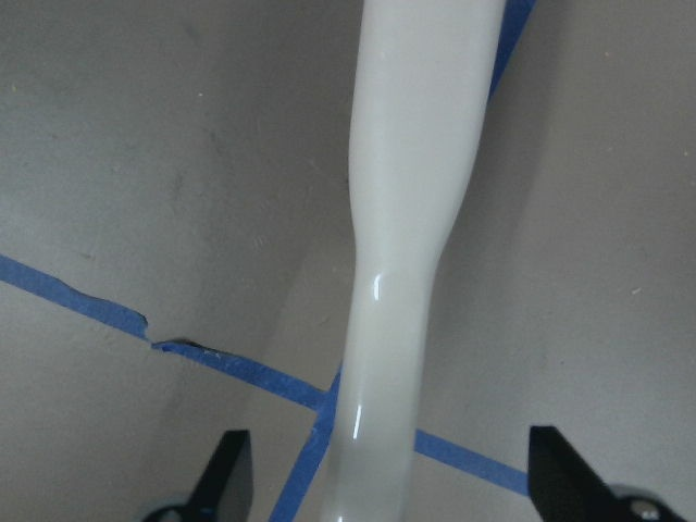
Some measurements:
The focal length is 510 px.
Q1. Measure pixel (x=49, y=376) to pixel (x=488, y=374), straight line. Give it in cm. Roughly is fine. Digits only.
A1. 18

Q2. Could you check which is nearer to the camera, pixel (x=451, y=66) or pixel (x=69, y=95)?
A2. pixel (x=451, y=66)

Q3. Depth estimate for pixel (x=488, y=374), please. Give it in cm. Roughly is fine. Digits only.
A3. 21

